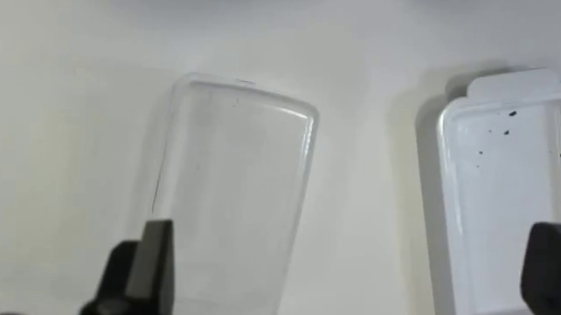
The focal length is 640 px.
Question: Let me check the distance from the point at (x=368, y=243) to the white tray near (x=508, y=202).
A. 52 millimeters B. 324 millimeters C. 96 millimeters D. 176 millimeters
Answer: C.

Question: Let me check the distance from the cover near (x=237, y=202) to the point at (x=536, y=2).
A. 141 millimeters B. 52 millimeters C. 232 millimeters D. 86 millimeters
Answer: C.

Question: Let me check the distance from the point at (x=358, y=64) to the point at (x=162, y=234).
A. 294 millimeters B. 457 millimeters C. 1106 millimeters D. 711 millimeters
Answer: A.

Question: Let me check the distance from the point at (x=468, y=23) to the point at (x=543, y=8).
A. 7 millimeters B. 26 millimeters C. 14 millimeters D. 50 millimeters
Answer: D.

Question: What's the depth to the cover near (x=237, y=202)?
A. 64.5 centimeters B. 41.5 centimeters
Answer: B.

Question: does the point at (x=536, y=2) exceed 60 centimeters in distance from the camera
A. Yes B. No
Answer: B.

